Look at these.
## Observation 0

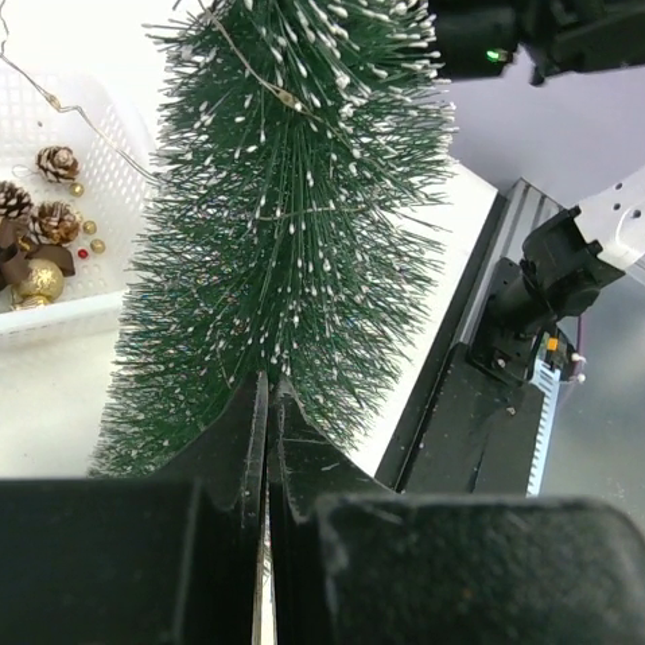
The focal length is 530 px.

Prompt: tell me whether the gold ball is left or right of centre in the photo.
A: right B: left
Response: B: left

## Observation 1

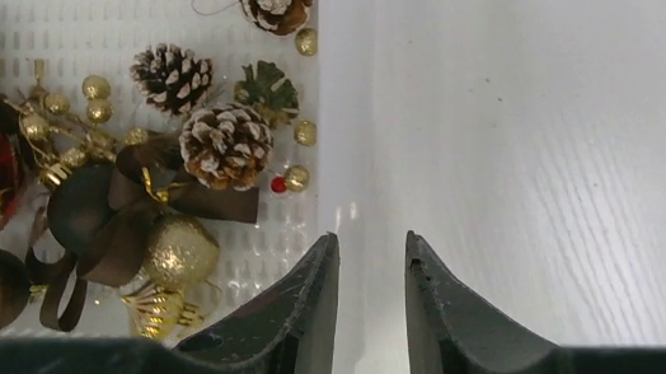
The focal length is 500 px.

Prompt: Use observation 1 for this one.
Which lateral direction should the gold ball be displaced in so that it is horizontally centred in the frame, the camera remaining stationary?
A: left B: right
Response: B: right

